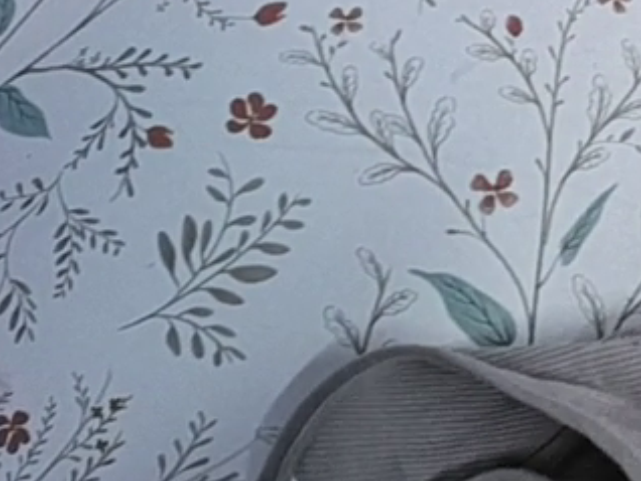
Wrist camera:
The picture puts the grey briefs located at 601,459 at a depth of 16 cm.
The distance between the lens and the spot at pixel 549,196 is 19 cm.
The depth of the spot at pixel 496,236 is 19 cm.
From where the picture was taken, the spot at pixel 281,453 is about 18 cm away.
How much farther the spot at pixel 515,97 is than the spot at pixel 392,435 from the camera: 3 cm.
